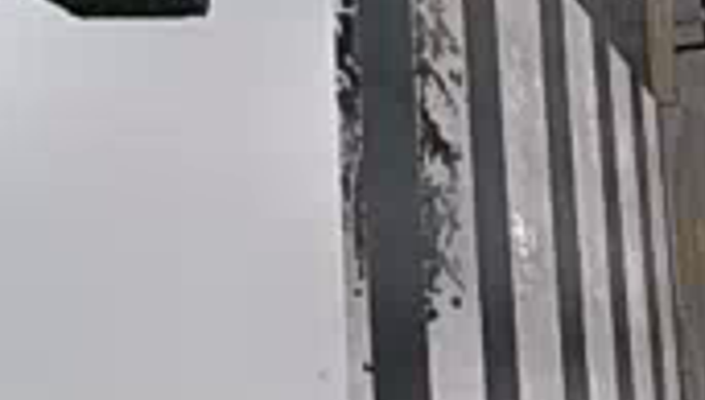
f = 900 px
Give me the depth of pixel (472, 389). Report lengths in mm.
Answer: It's roughly 2715 mm from the lens.
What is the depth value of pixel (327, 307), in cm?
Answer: The camera is 61.9 cm from pixel (327, 307).
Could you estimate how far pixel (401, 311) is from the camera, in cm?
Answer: 237.3 cm, roughly.
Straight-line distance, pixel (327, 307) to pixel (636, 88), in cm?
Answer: I get 533.5 cm.
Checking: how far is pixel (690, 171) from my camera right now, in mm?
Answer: 6900 mm.
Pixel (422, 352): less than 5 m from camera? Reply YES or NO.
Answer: YES
